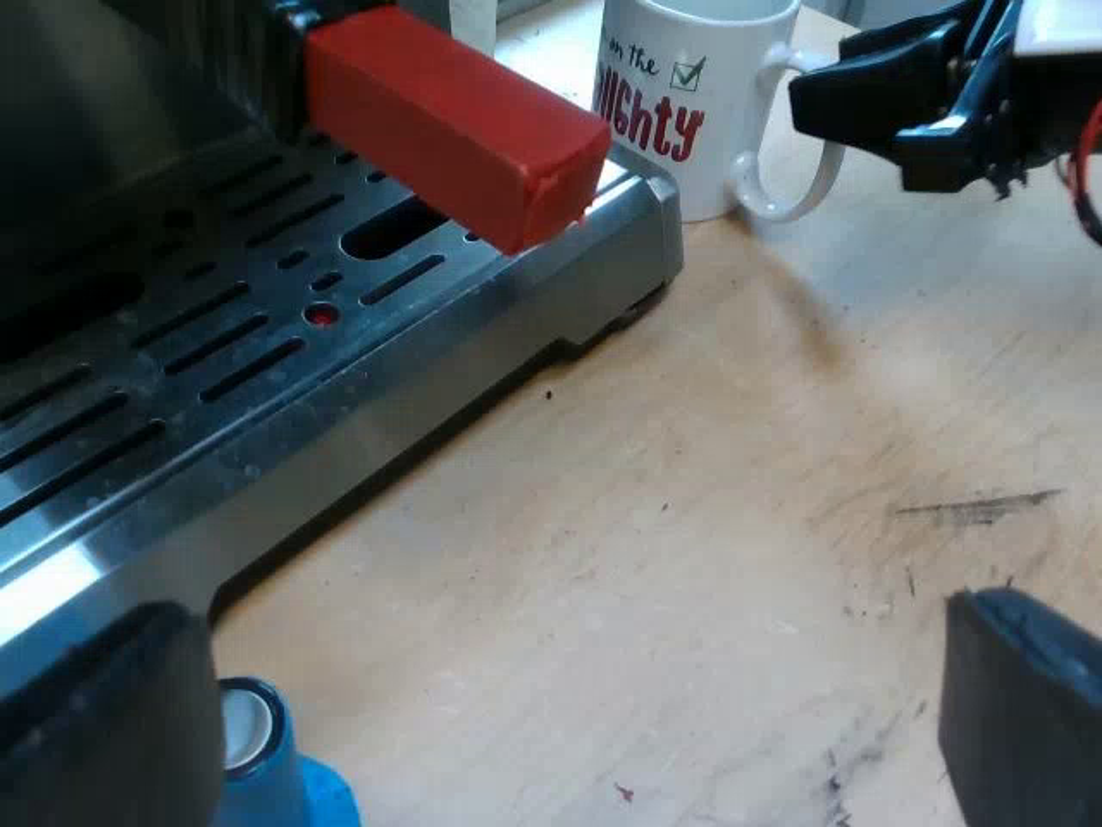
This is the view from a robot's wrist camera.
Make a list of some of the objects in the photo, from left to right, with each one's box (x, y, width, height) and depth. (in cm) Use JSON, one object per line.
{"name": "silver espresso machine", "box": [0, 0, 682, 703], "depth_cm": 31.3}
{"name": "blue cylindrical object", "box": [214, 677, 96, 150], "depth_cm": 21.3}
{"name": "white mug", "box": [592, 0, 252, 221], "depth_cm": 42.9}

